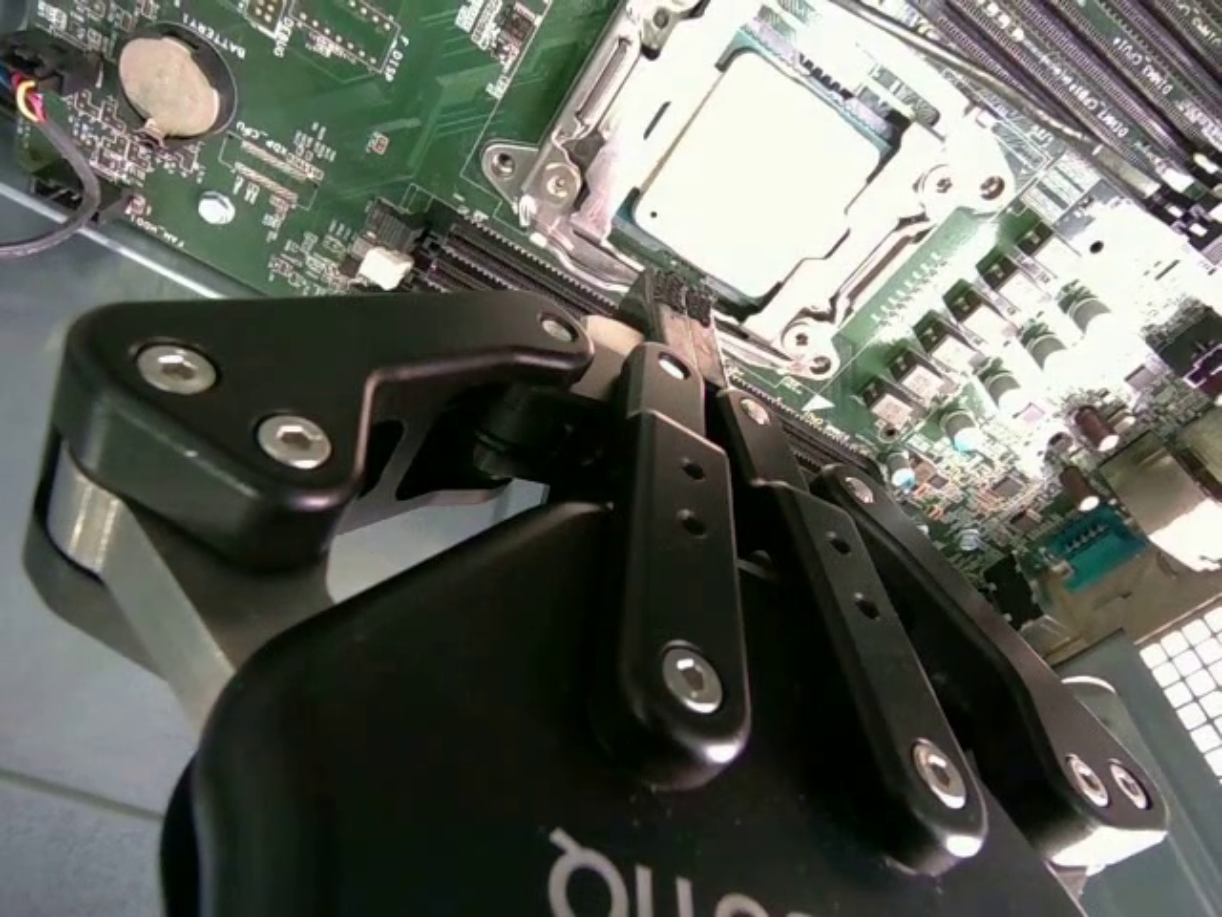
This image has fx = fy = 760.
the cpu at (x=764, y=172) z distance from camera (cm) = 16.3
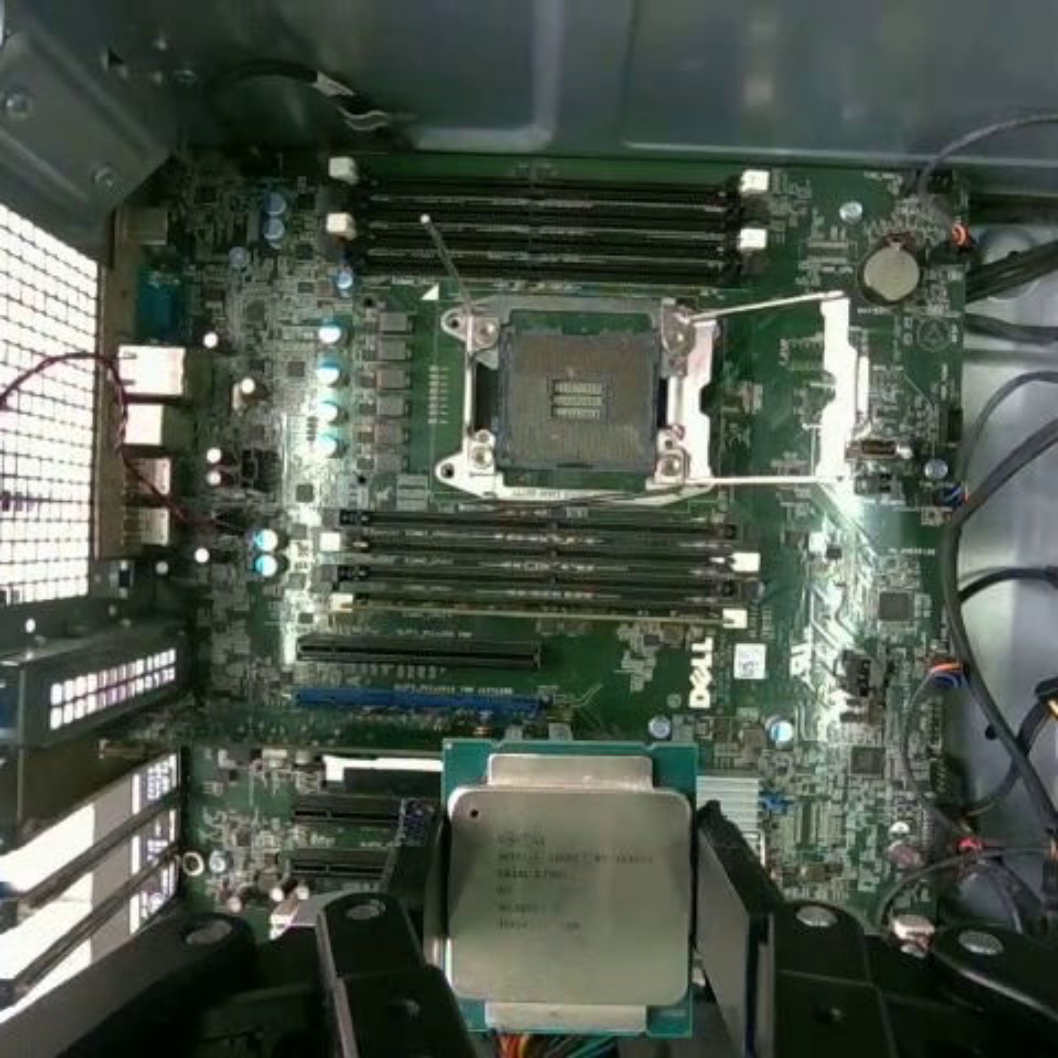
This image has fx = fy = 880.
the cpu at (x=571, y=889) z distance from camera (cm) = 15.2
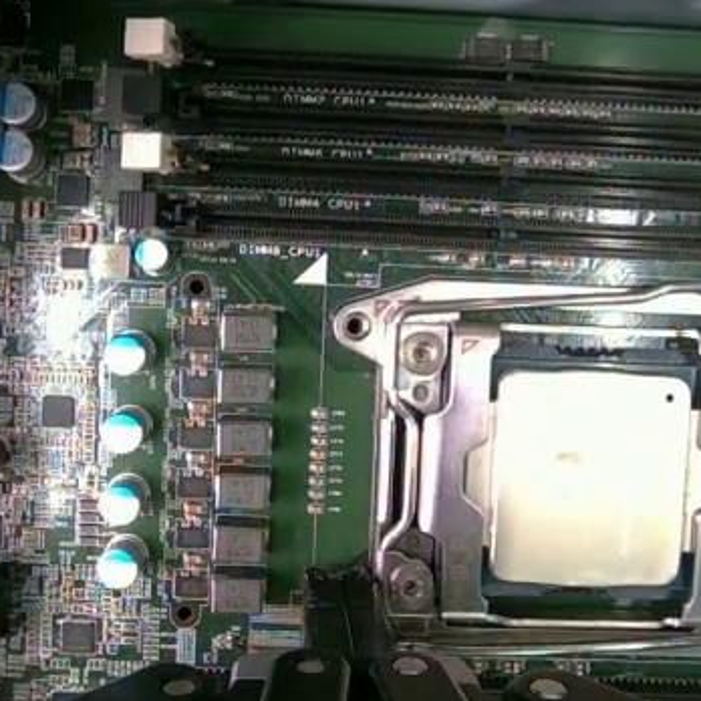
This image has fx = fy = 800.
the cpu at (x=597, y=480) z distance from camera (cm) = 15.7
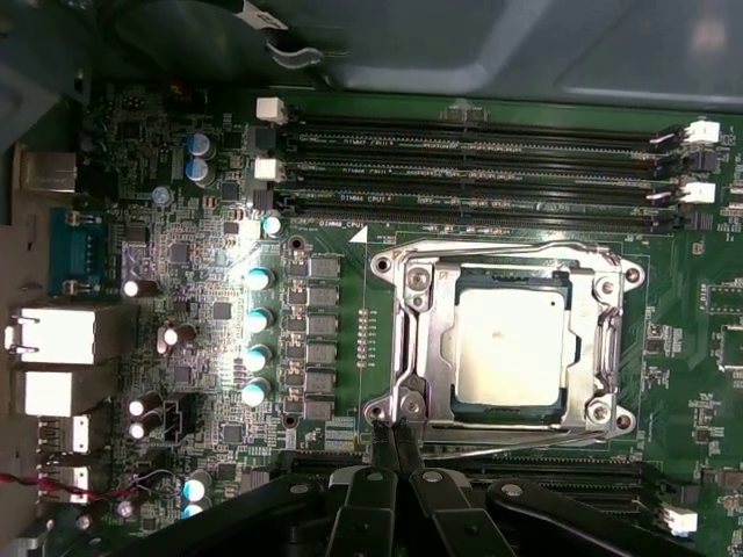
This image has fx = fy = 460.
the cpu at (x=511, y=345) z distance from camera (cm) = 16.7
